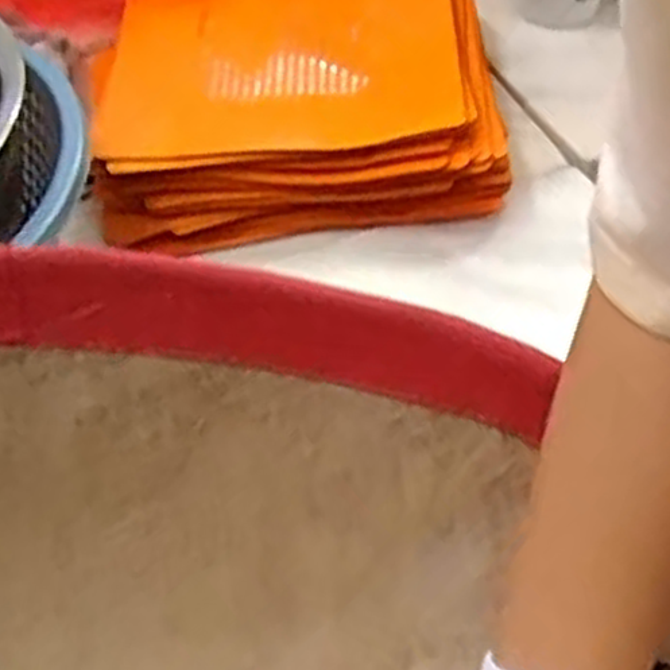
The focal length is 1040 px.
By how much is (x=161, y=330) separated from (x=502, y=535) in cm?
17.7

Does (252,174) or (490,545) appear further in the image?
(252,174)

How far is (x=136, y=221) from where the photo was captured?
66.8 centimetres

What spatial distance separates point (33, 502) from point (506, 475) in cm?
20.9

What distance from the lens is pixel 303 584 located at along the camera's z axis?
48.0 cm

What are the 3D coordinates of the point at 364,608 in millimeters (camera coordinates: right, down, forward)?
(13, 119, 478)

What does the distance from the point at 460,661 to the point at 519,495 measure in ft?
0.24

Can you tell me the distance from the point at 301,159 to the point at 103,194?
5.07 inches

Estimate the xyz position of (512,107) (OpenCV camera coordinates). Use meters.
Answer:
(0.133, -0.170, 0.758)

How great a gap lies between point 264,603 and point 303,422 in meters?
0.08

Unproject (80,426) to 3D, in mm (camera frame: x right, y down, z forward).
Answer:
(-112, 39, 468)

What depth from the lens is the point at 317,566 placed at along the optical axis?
481 mm

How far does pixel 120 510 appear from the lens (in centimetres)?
47.6

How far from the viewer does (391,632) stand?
475 mm

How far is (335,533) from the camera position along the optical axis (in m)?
0.48

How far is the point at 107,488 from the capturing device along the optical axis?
1.558 feet

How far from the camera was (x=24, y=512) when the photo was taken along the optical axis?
1.540ft

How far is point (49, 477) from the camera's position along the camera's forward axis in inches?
18.52

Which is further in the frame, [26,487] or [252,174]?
[252,174]

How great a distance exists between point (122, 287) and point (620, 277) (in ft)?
0.69
